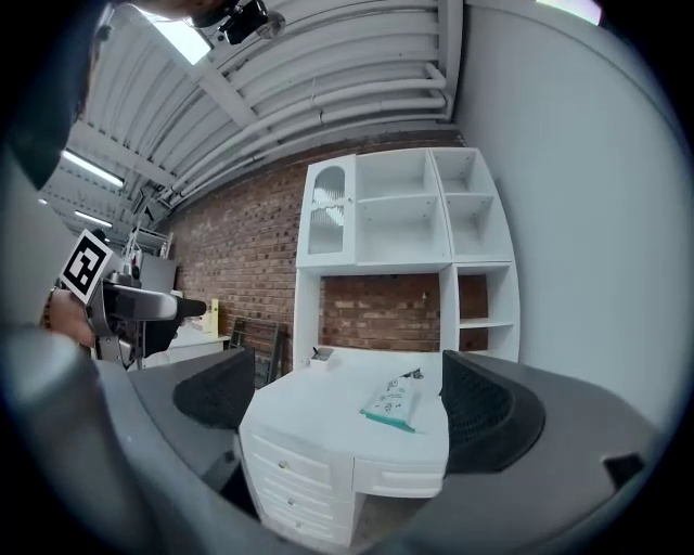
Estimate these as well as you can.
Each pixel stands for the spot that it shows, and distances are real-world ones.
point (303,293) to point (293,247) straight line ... 0.520 m
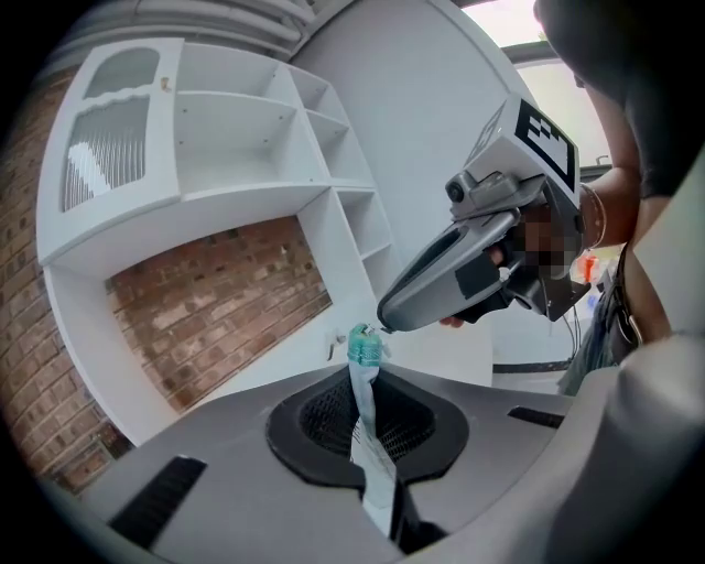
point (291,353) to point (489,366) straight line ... 0.587 m
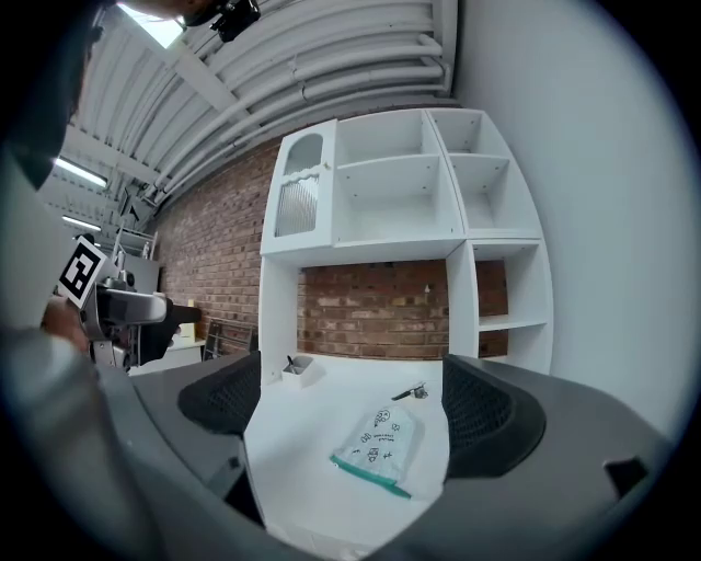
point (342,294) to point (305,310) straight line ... 0.225 m
